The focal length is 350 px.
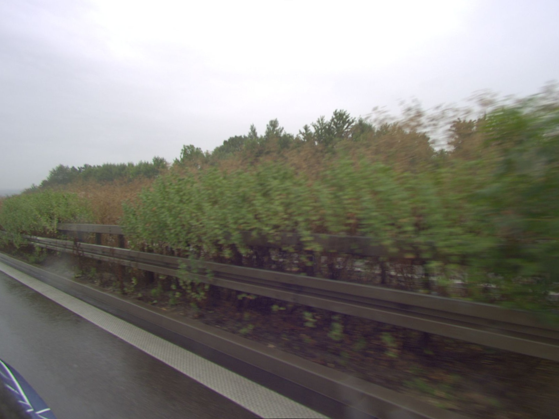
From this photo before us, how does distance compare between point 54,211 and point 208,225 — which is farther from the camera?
point 54,211

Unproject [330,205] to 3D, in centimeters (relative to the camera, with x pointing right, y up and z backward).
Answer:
(49, 4, -330)

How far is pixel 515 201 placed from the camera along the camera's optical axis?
2.55 meters

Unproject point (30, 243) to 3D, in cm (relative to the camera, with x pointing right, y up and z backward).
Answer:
(-797, -107, -1144)

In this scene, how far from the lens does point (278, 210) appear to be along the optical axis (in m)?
3.72

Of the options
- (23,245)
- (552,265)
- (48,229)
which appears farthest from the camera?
(23,245)

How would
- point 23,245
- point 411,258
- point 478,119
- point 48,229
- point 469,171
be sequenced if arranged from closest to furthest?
point 411,258 → point 469,171 → point 478,119 → point 48,229 → point 23,245

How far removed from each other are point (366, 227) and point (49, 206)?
10683mm

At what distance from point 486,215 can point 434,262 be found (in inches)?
20.6

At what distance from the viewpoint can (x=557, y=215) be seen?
2.24m

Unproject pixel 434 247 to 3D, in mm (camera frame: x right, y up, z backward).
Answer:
(1198, -286, -2644)

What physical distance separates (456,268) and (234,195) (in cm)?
274

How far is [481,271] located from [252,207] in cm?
246

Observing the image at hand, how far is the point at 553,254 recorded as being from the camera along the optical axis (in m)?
2.12

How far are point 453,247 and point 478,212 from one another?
39 cm

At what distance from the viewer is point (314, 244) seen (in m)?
3.44

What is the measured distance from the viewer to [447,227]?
2568mm

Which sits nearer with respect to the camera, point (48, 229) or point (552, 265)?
point (552, 265)

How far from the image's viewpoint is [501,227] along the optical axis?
238 centimetres

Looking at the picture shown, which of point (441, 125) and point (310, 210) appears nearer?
point (310, 210)

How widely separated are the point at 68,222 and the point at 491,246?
35.3 feet

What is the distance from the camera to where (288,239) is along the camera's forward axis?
3795mm

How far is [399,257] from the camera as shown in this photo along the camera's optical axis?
9.36 feet
